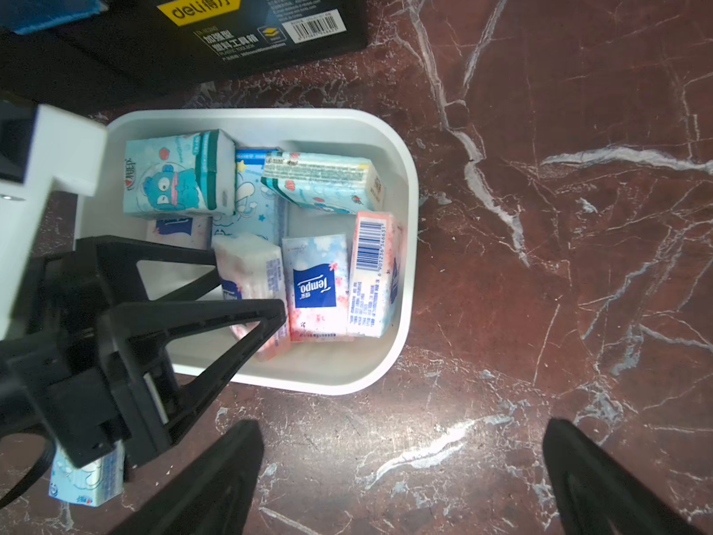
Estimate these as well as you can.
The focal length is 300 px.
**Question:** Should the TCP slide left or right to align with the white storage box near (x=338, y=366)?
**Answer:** Left!

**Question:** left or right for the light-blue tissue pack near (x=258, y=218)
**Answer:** Left, judging by the image.

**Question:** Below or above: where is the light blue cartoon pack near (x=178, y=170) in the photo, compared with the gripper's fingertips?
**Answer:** In the photo, the light blue cartoon pack near (x=178, y=170) is above the gripper's fingertips.

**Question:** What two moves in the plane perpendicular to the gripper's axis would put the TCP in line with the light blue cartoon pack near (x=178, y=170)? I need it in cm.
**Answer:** Move the gripper 15.8 centimeters to the left and 4.9 centimeters up.

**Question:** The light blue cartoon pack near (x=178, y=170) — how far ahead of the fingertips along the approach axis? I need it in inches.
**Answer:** Looks like 5.9 inches.

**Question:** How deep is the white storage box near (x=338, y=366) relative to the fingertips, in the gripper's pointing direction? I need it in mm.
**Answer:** About 87 millimeters along the axis.

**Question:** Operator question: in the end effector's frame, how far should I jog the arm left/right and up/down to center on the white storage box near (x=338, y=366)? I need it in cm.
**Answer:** To center the white storage box near (x=338, y=366) on the tool axis, the gripper moves 4.3 centimeters to the left and 5.8 centimeters down.

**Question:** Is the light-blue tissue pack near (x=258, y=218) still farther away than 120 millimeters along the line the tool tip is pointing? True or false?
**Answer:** true

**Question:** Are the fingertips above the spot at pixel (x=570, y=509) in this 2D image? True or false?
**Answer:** True.

